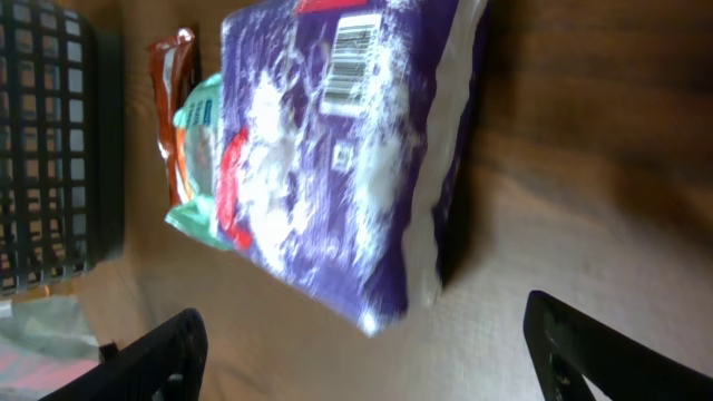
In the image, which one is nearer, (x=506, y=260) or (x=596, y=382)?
(x=596, y=382)

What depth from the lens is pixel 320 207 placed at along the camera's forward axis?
0.129 meters

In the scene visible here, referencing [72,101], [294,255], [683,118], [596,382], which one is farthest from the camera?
[72,101]

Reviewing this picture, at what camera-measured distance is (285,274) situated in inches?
5.84

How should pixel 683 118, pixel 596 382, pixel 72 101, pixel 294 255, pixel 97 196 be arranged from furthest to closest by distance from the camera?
1. pixel 97 196
2. pixel 72 101
3. pixel 294 255
4. pixel 683 118
5. pixel 596 382

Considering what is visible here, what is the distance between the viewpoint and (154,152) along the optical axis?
40.6 cm

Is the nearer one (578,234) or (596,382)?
(596,382)

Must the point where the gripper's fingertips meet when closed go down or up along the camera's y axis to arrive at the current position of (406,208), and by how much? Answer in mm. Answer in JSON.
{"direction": "up", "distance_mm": 32}

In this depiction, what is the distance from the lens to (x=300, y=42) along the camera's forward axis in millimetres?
131

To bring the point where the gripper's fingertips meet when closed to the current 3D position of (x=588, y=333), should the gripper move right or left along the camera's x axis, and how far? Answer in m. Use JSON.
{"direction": "right", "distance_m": 0.046}

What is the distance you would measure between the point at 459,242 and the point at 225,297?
0.226 meters

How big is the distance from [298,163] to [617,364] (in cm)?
10.7

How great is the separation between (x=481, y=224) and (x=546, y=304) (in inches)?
2.61

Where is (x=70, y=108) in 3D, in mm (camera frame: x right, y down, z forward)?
(-343, -110, 434)

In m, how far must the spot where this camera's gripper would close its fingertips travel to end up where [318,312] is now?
0.136

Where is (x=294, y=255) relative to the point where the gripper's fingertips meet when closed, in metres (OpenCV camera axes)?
(-0.023, -0.013, 0.047)

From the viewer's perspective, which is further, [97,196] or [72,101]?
[97,196]

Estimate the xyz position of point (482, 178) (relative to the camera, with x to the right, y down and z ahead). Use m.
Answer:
(0.053, -0.008, 0.147)

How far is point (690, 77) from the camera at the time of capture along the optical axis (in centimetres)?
10.3

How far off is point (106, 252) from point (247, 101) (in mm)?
469

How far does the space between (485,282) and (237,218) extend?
0.115m

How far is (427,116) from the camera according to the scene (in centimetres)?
11.6

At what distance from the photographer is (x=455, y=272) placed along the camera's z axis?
0.518 ft

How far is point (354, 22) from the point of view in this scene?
0.115 metres

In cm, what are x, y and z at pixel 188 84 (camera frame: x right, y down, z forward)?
(-14.3, -10.0, 31.3)

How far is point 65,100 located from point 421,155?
1.608 feet

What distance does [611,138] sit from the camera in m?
0.116
